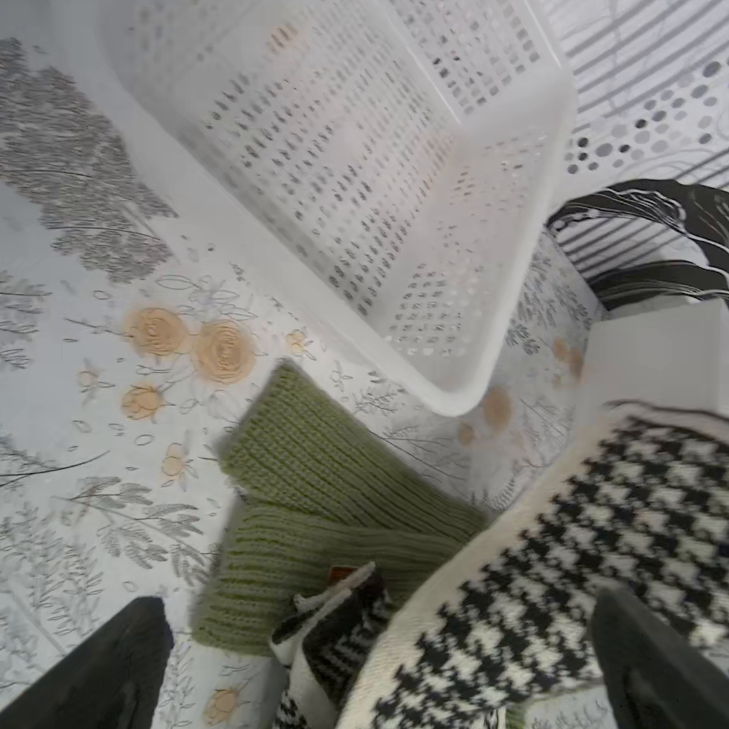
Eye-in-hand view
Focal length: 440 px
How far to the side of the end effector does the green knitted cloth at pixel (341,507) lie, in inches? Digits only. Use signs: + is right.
-0.9
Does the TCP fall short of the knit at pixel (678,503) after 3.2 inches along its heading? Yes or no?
yes
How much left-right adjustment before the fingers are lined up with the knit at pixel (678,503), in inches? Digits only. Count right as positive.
+7.4
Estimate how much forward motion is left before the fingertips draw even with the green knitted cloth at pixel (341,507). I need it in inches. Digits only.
7.1
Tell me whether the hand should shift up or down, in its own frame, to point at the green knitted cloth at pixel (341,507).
down
